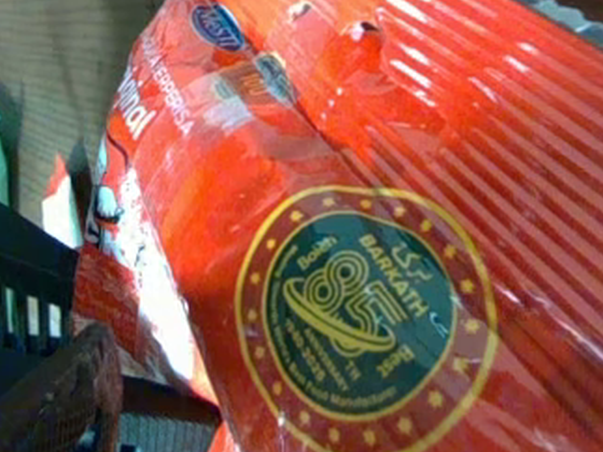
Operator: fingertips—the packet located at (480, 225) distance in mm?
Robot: That's about 39 mm.
